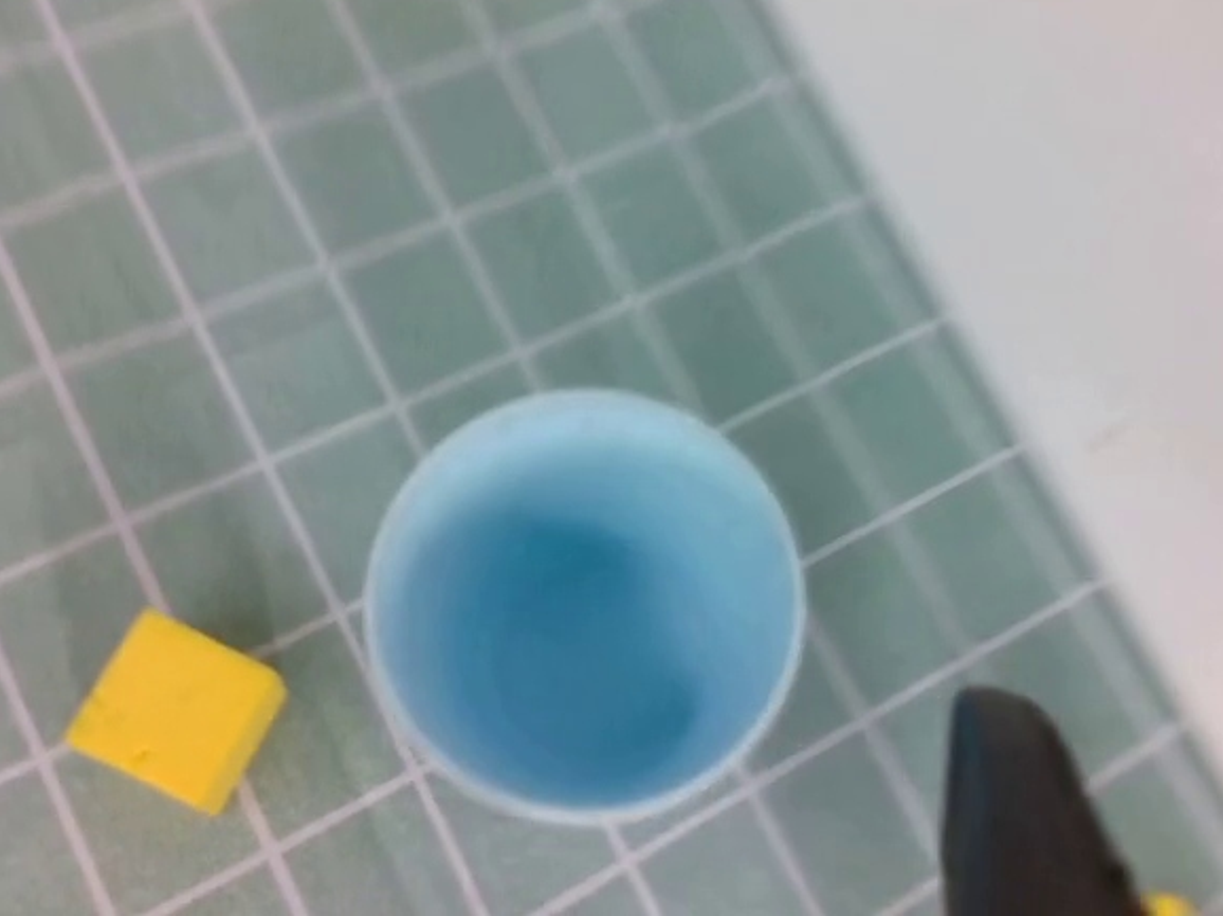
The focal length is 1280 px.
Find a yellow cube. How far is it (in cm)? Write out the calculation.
Position in the image: (180, 709)
Opposite edges: (102, 673), (255, 749)
Apparent size = sqrt((255 - 102)**2 + (749 - 673)**2) = 171 px
True size ~ 4.2 cm
Distance = focal length * true size / apparent size = 1280 * 4.2 / 171 = 31.4 cm
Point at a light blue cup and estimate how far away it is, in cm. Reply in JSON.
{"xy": [585, 589], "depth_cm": 36.3}
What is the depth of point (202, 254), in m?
0.392
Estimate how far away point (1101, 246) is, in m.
0.379
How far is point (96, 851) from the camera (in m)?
0.335
